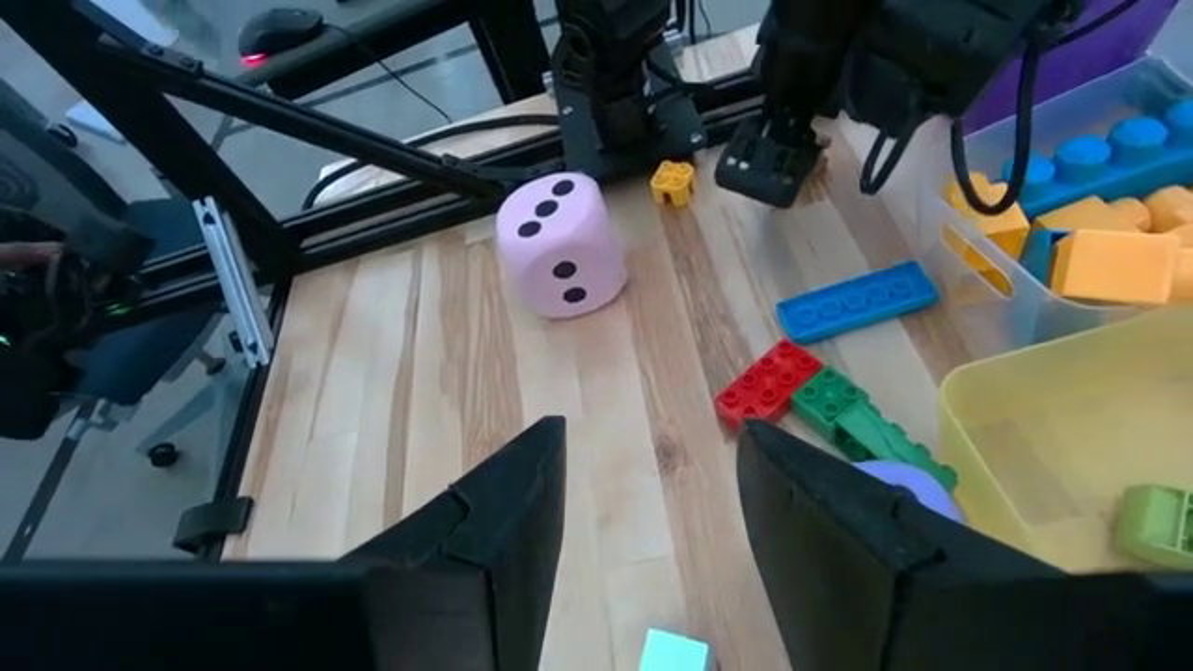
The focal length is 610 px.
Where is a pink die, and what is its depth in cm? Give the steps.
Pixel: (562, 250)
Edge pixels: (533, 181), (583, 311)
Size in the image = √((583 − 533)² + (311 − 181)²) = 139 px
Physical size ≈ 10.3 cm
Distance = focal length × physical size / size in the image = 610 × 10.3 / 139 = 45.2 cm
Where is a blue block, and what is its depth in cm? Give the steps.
Pixel: (877, 297)
Edge pixels: (784, 325), (930, 280)
Size in the image = √((930 − 784)² + (325 − 280)²) = 153 px
Physical size ≈ 9.8 cm
Distance = focal length × physical size / size in the image = 610 × 9.8 / 153 = 39.1 cm
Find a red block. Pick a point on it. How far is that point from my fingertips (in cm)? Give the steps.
Where the fingertips would meet: at (657, 442), depth ≈ 10.9 cm
Red block: at (755, 399), depth ≈ 36.9 cm
Forward = object depth − fingertip depth = 36.9 − 10.9 = 26.0 cm
Right of the fingertips ≈ 8.5 cm
Down from the fingertips ≈ 1.9 cm
Straight-line distance = √(forward² + right² + down²) = √(26.0² + 8.5² + 1.9²) = 27.4 cm
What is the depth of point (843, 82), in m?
0.356
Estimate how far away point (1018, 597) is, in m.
0.045
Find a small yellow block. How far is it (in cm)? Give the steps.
Pixel: (1115, 267)
Edge pixels: (1112, 300), (1118, 231)
Size in the image = √((1118 − 1112)² + (300 − 231)²) = 69 px
Physical size ≈ 3.1 cm
Distance = focal length × physical size / size in the image = 610 × 3.1 / 69 = 27.4 cm
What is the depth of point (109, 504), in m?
1.594
